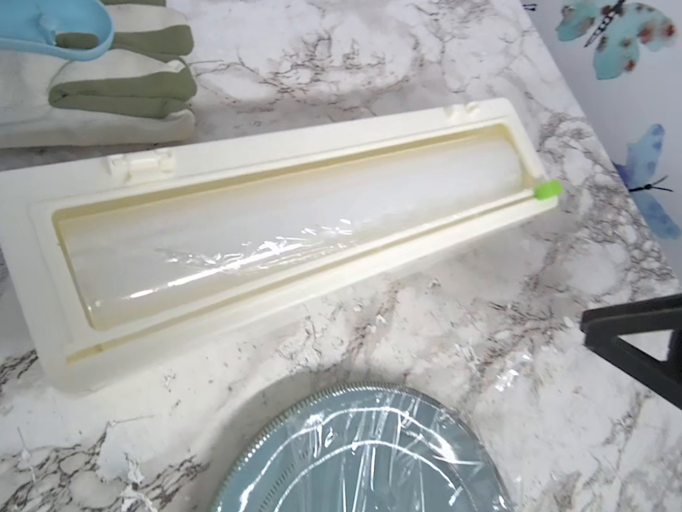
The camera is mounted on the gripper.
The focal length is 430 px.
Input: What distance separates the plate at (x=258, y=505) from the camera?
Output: 238mm
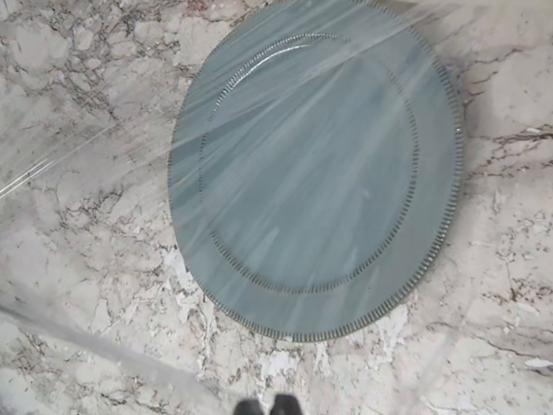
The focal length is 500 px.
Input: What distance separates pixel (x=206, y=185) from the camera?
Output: 392mm
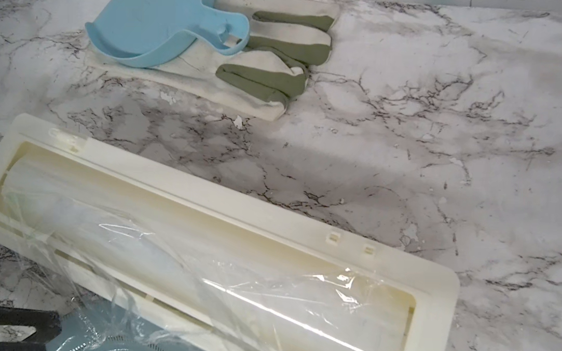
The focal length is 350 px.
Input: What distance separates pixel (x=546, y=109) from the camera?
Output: 293mm
